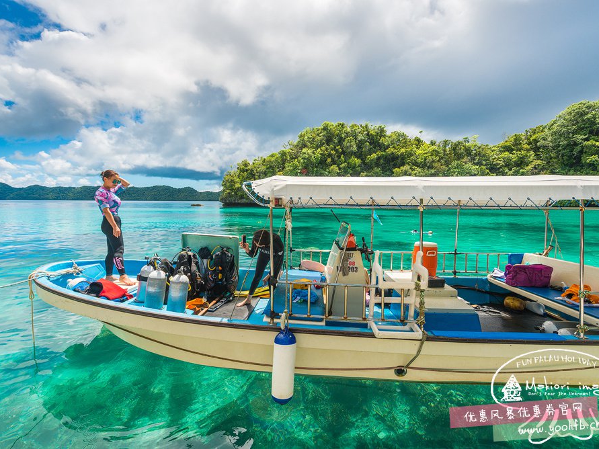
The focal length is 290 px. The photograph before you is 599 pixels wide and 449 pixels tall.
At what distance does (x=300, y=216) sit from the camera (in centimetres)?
3759

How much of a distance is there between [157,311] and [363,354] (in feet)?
8.83

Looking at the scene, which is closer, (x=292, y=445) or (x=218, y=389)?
(x=292, y=445)

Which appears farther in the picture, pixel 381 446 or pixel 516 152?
pixel 516 152

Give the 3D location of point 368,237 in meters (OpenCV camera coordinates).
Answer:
(4.41, 0.83, 18.24)

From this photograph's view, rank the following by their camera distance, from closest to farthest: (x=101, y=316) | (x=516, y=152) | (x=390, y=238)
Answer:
(x=101, y=316) → (x=390, y=238) → (x=516, y=152)

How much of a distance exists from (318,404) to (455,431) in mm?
1670

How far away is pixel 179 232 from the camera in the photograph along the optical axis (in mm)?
24844

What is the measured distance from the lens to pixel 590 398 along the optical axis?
12.1 feet

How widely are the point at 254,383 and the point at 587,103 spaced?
206 ft

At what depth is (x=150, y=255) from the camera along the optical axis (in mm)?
14395

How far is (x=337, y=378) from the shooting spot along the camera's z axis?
4020 mm

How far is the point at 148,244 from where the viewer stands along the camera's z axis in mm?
18374

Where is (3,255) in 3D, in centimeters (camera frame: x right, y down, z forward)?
(-1414, 149, 1373)

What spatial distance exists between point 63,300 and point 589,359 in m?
6.88

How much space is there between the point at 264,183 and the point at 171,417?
3236 mm

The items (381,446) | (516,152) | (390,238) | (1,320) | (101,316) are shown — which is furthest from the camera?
(516,152)

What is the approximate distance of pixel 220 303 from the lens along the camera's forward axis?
15.1ft

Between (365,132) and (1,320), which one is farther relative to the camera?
(365,132)

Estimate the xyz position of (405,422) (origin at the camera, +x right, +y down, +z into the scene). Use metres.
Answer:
(1.31, 2.46, 3.57)

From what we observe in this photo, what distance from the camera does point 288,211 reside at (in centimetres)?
365

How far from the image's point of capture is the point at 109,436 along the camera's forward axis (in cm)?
339

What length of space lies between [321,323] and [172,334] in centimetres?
200
